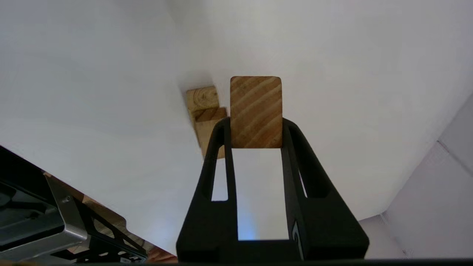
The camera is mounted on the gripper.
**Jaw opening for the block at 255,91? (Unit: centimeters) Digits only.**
2.4

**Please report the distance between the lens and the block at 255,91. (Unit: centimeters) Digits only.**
10.9

